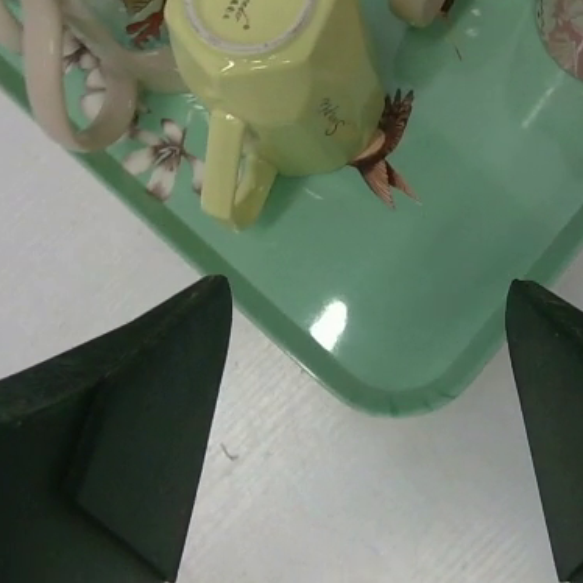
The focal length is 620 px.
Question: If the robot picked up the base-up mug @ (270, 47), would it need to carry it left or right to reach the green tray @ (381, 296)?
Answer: right

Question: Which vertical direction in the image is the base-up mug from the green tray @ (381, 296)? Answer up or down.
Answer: up

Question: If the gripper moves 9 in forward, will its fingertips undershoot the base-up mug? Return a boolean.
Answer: False

